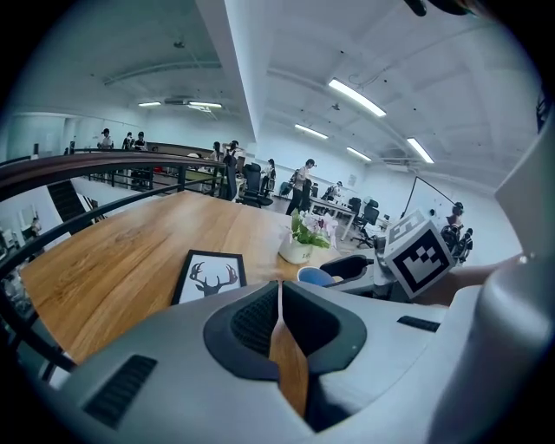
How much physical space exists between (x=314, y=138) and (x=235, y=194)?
4.90 meters

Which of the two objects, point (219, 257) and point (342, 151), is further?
point (342, 151)

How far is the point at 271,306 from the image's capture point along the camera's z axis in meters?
0.09

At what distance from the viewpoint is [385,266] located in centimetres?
12.7

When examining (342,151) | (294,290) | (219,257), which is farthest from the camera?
(342,151)

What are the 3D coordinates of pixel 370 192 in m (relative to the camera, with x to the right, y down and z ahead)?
(4.123, -1.149, 5.042)

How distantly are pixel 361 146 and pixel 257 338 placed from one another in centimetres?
656.2

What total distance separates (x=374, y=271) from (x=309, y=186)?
2.83m

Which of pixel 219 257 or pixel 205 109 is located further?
pixel 205 109

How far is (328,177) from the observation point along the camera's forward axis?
221.73 inches

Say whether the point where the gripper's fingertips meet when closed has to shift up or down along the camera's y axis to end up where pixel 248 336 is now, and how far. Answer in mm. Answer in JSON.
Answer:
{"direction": "down", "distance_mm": 21}

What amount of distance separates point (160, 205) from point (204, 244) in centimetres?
39.7

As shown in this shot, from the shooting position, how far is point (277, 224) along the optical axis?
0.77 meters

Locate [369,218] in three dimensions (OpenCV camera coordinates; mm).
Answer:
(2433, -18, 3044)

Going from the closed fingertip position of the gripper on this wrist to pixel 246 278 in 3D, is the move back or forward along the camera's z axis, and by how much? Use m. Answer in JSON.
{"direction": "forward", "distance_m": 0.207}

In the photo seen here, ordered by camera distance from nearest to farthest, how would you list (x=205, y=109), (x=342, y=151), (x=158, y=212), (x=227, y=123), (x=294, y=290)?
(x=294, y=290), (x=158, y=212), (x=205, y=109), (x=227, y=123), (x=342, y=151)

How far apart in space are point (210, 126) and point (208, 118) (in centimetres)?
35.1

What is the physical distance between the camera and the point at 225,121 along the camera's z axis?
4375 mm

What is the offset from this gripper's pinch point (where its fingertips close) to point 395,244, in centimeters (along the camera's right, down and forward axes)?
(12.3, -2.5, 0.5)

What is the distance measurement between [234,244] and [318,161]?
5.97 meters

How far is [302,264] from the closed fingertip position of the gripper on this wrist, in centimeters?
36.2

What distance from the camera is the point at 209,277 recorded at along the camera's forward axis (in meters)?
0.27

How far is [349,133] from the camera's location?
13.425ft

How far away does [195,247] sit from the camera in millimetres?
359

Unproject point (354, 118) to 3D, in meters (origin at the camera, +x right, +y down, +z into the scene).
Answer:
(2.334, -3.073, 3.070)

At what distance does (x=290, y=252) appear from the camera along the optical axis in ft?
1.41

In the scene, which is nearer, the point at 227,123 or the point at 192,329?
the point at 192,329
